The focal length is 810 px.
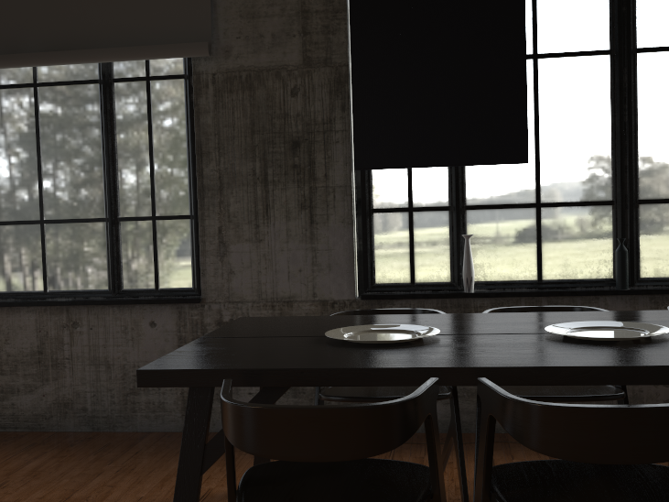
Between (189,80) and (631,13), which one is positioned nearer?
(631,13)

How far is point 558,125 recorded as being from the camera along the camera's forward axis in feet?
18.6

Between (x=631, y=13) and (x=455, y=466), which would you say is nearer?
(x=455, y=466)

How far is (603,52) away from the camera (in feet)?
18.4

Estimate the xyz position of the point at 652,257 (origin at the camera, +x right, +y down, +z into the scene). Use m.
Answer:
(2.21, 0.05, 5.63)

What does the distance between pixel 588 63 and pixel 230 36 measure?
253cm

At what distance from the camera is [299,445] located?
2453 mm

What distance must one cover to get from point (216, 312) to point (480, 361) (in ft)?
10.7

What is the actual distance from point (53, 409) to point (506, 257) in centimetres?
357

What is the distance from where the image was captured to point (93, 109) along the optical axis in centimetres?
611

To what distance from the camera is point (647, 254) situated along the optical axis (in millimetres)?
5635

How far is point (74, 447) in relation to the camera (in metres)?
5.70

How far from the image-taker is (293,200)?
5840 millimetres

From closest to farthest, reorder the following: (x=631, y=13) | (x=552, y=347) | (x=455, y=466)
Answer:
(x=552, y=347) → (x=455, y=466) → (x=631, y=13)

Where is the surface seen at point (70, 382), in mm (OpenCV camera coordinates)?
(-1994, 993, 6123)

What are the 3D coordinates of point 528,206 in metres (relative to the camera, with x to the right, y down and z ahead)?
(1.37, -0.31, 5.72)

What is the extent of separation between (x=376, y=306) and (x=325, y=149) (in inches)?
46.3

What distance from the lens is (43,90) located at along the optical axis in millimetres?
6156

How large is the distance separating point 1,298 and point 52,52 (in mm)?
1906

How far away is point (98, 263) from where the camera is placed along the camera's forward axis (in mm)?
6161

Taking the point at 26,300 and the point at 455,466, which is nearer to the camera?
the point at 455,466

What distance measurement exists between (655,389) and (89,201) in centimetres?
432

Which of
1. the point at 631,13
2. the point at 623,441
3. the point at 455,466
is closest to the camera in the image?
the point at 623,441
